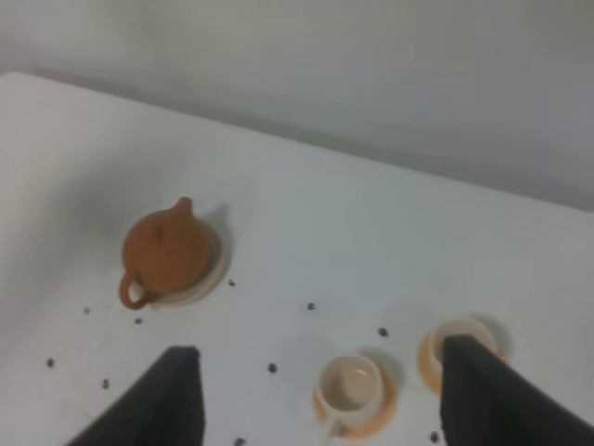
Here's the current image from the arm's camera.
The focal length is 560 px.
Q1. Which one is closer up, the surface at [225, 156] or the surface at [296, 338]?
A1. The surface at [296, 338]

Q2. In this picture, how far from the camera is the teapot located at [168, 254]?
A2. 568 millimetres

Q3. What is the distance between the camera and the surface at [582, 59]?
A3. 486 millimetres

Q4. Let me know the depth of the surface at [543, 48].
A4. 494 millimetres

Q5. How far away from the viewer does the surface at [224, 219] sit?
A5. 664 millimetres

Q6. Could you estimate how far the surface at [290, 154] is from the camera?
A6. 703 millimetres

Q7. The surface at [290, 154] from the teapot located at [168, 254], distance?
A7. 217 millimetres

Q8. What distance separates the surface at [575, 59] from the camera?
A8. 490 millimetres

